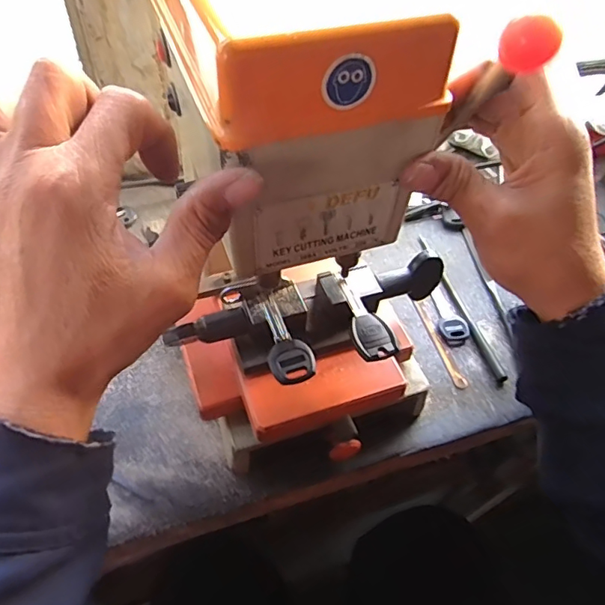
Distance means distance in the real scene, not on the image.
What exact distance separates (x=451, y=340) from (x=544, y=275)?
20.7 centimetres

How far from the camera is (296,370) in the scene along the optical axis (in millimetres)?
309

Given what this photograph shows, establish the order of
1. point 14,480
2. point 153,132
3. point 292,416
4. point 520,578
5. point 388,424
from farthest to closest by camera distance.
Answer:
1. point 520,578
2. point 388,424
3. point 292,416
4. point 153,132
5. point 14,480

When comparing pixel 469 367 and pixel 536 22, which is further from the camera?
pixel 469 367

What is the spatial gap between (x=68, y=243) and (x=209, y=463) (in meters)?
0.233

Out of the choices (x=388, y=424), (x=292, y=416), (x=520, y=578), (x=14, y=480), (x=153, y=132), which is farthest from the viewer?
(x=520, y=578)

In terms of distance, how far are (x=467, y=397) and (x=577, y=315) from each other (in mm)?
180

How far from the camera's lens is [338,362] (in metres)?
0.353

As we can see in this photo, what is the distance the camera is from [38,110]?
0.205 metres

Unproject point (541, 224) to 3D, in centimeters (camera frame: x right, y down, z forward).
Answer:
(11.5, -3.8, 25.0)

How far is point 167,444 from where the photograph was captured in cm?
39.3

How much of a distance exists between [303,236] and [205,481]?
20.2 centimetres

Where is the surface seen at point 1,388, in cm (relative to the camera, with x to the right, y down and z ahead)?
(-12.1, 3.5, 21.0)

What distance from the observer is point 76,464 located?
21.5 cm

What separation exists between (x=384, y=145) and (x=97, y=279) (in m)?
0.146

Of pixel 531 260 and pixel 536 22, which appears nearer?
pixel 536 22

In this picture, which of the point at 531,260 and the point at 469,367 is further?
the point at 469,367

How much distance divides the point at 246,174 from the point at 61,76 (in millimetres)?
82

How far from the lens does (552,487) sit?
0.332 metres

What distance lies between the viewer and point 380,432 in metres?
0.403

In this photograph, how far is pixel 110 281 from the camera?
0.674ft

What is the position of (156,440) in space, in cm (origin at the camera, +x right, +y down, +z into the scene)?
(-11.1, 10.4, 39.4)

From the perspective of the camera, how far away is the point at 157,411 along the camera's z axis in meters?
0.410
